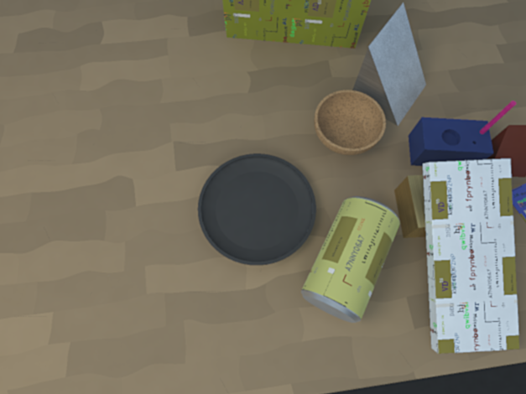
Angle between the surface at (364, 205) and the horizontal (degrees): 23 deg
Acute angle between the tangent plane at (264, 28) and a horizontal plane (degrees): 90 deg
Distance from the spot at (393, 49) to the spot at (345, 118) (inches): 4.0in
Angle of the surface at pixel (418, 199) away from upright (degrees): 90 deg
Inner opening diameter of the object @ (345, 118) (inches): 3.2in
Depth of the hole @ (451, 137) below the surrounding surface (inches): 0.3in
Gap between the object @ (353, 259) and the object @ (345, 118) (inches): 2.5in
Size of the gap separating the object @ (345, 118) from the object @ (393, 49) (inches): 0.3in
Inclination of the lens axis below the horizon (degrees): 69 deg
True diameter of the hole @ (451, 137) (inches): 0.9in
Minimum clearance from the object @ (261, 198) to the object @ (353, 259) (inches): 0.9in
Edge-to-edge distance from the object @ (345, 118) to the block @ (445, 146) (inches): 1.6in
